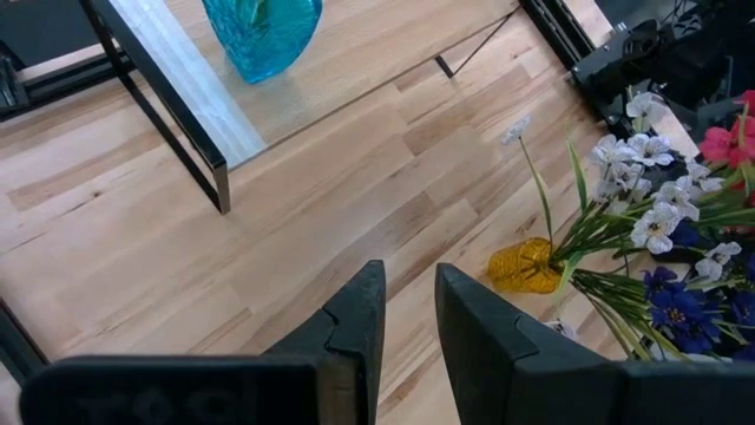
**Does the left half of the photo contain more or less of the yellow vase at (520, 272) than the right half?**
Less.

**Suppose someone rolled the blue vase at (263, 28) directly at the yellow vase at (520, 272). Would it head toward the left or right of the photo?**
Right.

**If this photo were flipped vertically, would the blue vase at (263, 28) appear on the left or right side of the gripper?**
Left.

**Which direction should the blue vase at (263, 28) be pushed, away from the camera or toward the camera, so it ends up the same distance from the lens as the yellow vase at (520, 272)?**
Away from the camera.

